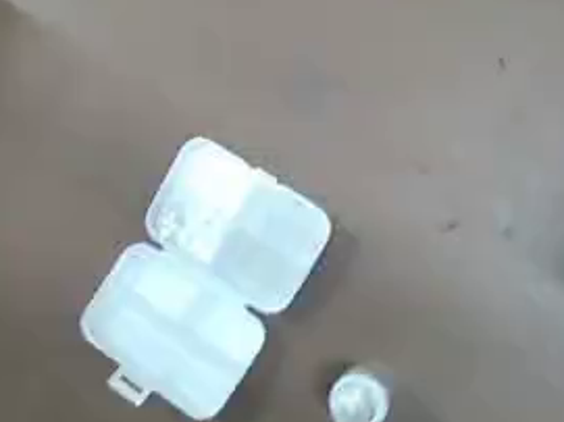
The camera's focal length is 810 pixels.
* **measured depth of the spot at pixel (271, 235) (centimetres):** 50.1
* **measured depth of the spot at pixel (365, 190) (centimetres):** 51.0
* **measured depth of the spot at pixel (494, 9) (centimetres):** 49.8
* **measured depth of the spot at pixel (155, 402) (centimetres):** 53.2
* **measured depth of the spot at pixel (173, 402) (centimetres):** 50.2
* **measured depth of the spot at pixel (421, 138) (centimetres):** 50.4
